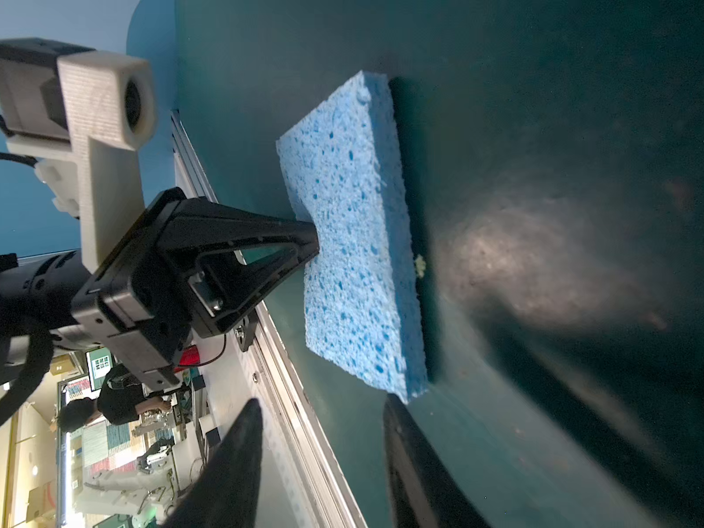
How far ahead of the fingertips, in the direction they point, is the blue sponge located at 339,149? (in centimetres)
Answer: 6.8
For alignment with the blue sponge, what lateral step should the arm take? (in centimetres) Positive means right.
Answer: +1.1
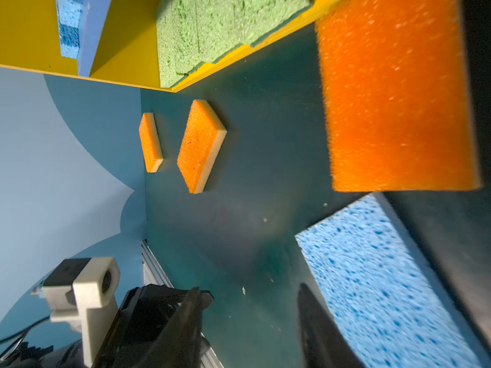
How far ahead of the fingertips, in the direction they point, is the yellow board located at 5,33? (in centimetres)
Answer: 23.6
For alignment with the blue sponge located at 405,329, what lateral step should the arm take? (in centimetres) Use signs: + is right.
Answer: +9.7
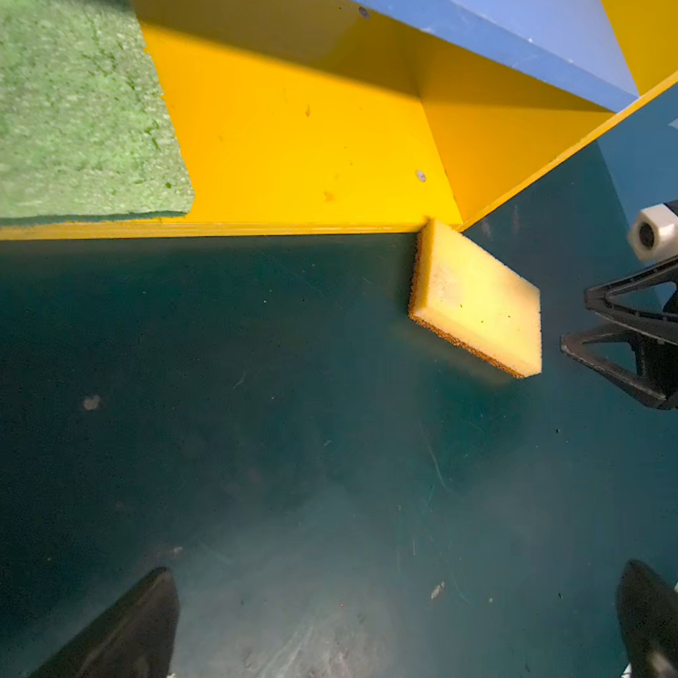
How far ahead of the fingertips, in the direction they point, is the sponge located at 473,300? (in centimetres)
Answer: 21.4
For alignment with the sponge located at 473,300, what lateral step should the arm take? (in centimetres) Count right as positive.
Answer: +5.6
